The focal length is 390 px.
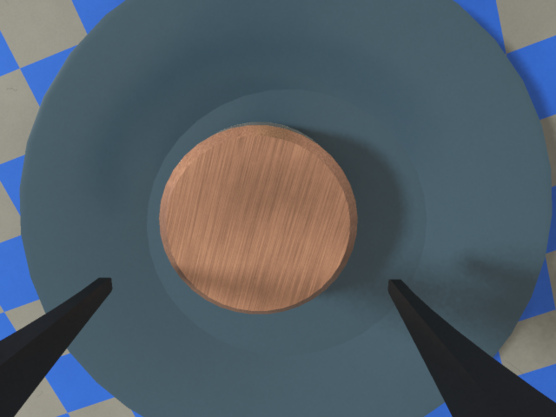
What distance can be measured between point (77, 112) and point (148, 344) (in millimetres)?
122

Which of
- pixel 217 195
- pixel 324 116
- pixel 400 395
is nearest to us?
pixel 217 195

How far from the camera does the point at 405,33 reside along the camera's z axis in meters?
0.165

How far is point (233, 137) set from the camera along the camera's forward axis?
15.2 centimetres

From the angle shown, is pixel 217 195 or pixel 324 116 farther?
pixel 324 116

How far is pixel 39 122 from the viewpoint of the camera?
0.548ft

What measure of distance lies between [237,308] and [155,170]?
78 millimetres

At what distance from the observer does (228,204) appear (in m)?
0.159

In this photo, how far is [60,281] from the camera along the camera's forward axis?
19.0 cm

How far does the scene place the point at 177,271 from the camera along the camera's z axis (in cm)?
16.9

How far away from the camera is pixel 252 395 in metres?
0.217

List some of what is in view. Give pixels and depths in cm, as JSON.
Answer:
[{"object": "can", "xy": [258, 219], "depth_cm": 16.1}, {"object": "plate", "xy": [399, 148], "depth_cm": 18.9}]

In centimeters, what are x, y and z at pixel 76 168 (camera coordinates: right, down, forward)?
(-9.3, -1.9, 17.8)

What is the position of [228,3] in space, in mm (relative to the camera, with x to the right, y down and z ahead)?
(-21, -85, 160)

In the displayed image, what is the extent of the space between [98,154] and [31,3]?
0.238 ft

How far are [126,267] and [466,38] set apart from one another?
19.1 cm

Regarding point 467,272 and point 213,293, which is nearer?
point 213,293

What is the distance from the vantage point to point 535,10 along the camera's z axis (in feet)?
0.583
